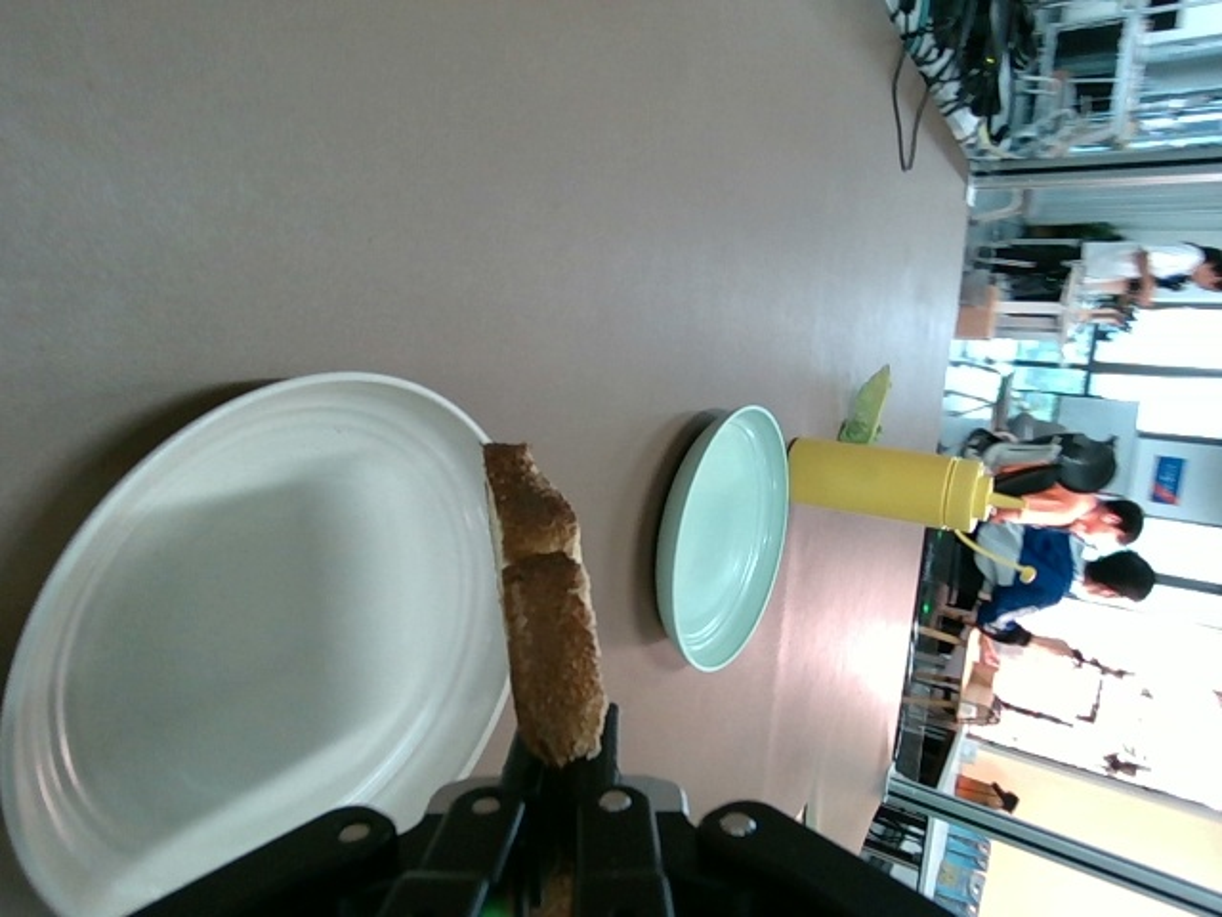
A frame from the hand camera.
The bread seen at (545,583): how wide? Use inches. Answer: Something like 0.6 inches.
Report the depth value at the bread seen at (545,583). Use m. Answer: Around 0.137 metres.
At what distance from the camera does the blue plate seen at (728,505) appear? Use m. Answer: Looks like 0.594 metres.
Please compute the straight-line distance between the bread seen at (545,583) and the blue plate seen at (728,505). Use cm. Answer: roughly 46.8 centimetres
